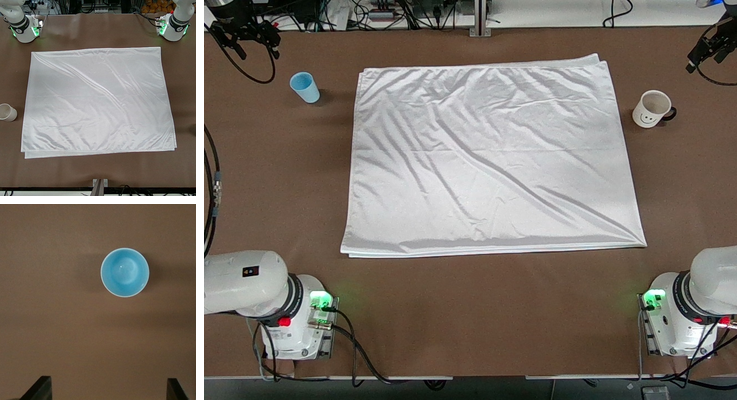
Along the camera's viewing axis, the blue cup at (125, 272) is 387 millimetres out.
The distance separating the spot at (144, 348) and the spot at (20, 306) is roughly 277 millimetres.
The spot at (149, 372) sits 424 millimetres from the camera.
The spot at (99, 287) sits 404 millimetres from the camera.
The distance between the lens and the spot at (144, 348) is 414 millimetres.
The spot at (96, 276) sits 401 millimetres from the camera.
